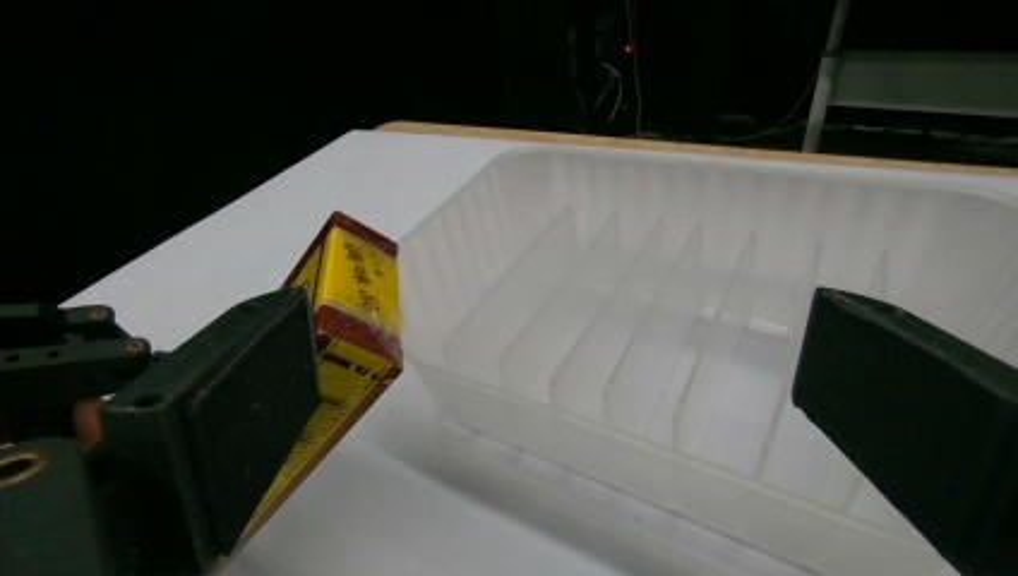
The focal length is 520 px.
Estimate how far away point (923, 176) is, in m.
0.38
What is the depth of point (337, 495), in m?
0.25
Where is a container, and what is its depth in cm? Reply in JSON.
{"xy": [635, 351], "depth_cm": 21.3}
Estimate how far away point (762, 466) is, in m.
0.17
